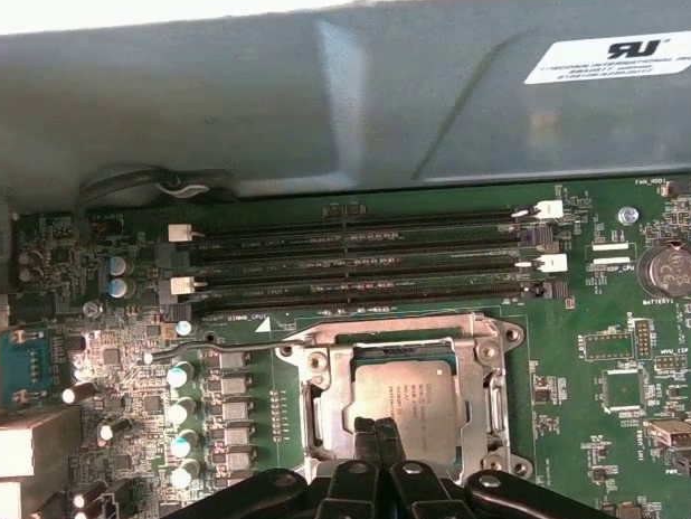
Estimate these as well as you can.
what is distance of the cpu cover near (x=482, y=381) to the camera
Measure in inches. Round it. 7 inches from the camera.
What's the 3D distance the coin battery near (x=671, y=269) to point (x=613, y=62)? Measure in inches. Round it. Roughly 5 inches.
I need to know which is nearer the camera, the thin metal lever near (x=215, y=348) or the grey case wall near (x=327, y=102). The grey case wall is the nearer one.
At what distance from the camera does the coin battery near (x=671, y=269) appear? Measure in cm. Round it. 18 centimeters, roughly.
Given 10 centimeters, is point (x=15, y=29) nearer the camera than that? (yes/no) yes
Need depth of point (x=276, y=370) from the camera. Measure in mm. It's about 185 millimeters away.
